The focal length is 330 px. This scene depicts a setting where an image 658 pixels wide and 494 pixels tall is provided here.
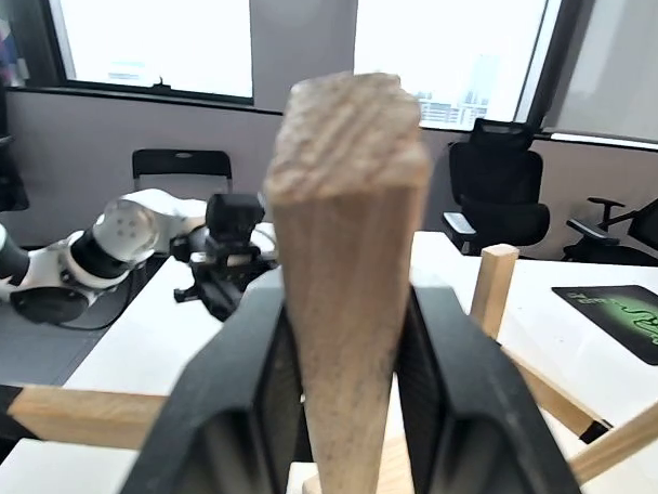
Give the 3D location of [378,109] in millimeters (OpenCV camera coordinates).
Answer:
(10, -27, 67)

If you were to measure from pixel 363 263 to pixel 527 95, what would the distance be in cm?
235.5

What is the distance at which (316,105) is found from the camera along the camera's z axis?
2.81 inches

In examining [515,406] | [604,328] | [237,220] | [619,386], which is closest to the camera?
[515,406]

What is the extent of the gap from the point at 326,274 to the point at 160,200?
14.29 inches

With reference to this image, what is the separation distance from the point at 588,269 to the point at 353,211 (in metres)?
1.01

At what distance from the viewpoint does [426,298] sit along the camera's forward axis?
0.07 m

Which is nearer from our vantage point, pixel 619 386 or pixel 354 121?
pixel 354 121

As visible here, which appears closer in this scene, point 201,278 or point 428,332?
point 428,332

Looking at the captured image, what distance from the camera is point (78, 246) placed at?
367 millimetres

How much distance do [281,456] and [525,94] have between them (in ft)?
7.82

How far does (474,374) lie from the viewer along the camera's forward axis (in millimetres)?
56

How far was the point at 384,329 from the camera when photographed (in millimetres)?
68

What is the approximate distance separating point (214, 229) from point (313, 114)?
0.26 metres

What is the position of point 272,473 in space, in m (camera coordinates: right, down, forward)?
(-0.011, 0.044, 0.063)

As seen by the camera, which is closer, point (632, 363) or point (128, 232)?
point (128, 232)

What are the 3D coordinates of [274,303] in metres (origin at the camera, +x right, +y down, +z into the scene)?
(-0.012, 0.012, 0.071)

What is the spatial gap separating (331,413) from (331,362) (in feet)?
0.06

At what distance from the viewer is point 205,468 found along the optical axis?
5.2cm

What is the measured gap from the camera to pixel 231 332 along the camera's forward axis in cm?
6.6

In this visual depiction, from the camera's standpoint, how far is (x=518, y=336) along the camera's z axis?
56.3 cm

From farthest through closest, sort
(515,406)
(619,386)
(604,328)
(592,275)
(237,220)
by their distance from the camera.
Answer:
(592,275) > (604,328) > (619,386) > (237,220) > (515,406)

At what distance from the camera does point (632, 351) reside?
21.58 inches
